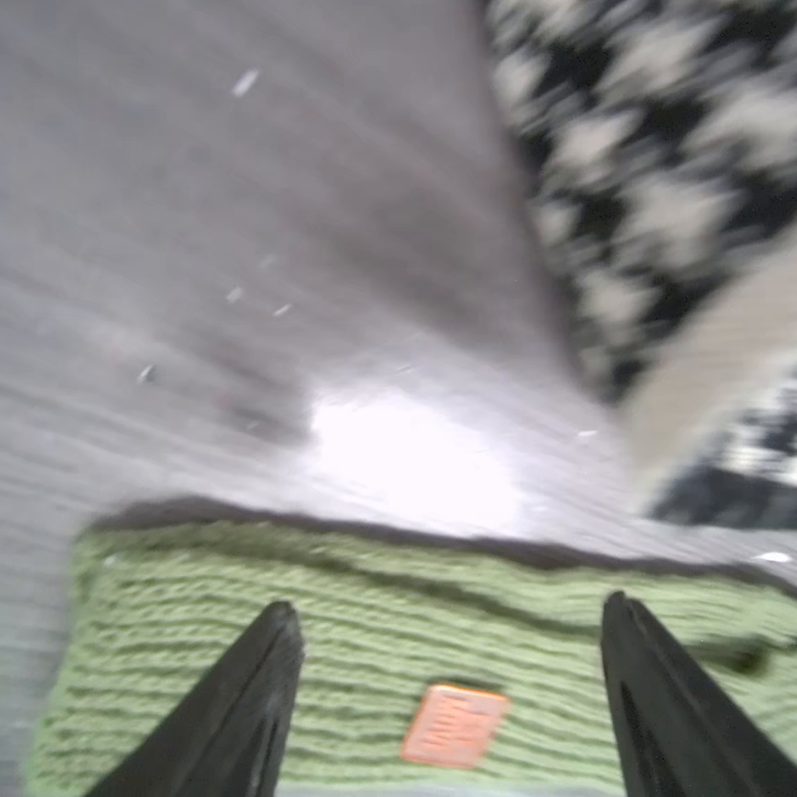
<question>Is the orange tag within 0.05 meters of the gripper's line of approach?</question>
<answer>No.</answer>
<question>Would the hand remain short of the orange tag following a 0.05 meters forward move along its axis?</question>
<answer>No.</answer>
